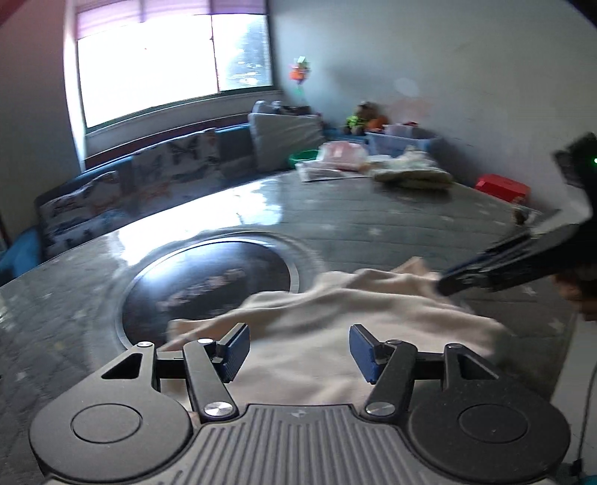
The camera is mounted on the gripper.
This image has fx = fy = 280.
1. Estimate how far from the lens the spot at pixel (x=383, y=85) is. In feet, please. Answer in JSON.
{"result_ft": 5.4}
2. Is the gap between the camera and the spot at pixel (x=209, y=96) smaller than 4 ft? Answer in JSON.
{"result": false}
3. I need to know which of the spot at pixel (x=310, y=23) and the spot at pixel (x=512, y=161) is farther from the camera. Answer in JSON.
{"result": "spot at pixel (x=310, y=23)"}
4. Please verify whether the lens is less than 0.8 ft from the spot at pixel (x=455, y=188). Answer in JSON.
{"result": false}
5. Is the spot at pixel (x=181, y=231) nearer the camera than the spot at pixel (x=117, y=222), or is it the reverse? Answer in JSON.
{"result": "spot at pixel (x=181, y=231)"}
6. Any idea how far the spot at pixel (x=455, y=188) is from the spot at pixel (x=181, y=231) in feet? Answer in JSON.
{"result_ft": 1.9}
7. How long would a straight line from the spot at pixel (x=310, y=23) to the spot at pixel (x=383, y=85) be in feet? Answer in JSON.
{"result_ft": 3.4}
